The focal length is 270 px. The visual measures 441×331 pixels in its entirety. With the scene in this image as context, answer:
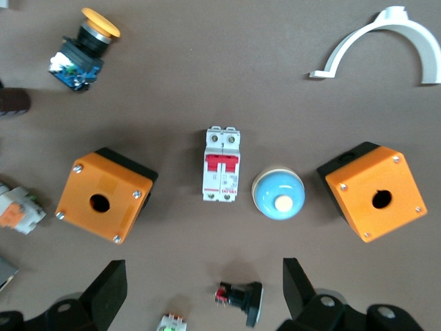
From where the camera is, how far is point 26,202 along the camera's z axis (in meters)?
0.32

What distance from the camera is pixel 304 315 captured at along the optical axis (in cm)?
9.6

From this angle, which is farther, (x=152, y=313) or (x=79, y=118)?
(x=152, y=313)

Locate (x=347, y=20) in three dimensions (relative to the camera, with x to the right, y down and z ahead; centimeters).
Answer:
(13.5, -15.8, 28.6)

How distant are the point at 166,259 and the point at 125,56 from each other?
0.27 metres

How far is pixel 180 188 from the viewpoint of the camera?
340 mm

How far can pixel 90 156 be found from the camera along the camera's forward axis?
0.28 m

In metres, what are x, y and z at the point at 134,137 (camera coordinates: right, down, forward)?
(-0.106, -0.035, 0.323)

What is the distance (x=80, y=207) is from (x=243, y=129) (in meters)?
0.20

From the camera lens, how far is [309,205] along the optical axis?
0.34 meters

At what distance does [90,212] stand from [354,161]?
289 millimetres

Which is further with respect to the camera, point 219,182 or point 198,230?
point 198,230

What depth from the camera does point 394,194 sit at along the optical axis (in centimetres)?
27.3

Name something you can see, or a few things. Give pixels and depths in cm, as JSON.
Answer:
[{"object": "blue dome button", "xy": [277, 194], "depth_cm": 29.9}]

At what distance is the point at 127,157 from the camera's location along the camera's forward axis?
1.082 feet

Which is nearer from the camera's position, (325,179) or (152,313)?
(325,179)

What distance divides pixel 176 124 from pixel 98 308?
23.2 centimetres

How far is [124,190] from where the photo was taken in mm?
271
